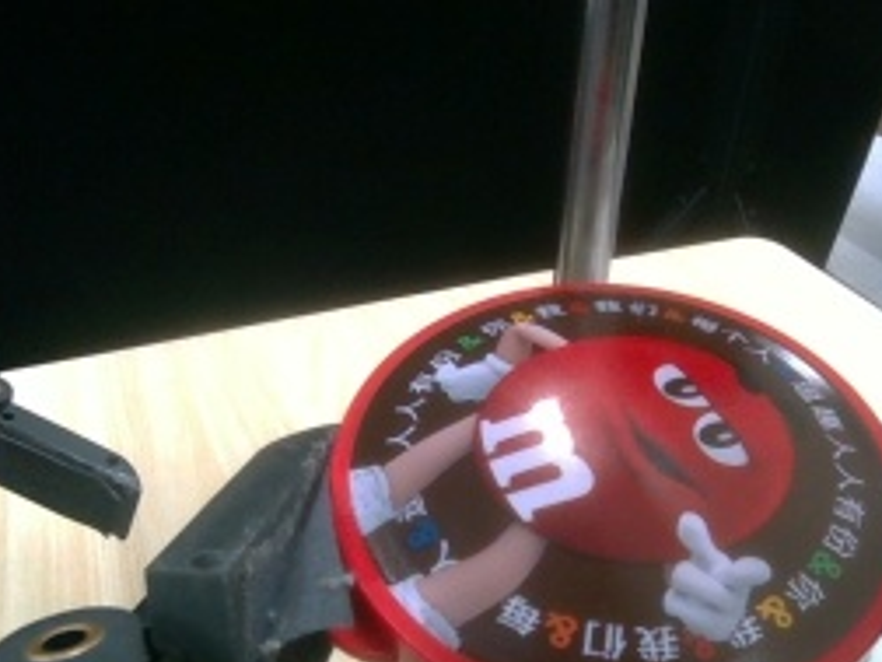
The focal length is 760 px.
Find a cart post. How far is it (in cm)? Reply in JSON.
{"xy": [603, 134], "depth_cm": 14.3}
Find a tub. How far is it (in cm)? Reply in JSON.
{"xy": [617, 509], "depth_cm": 7.6}
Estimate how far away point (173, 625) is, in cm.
6.5
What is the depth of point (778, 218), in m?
1.465
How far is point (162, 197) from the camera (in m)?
0.804
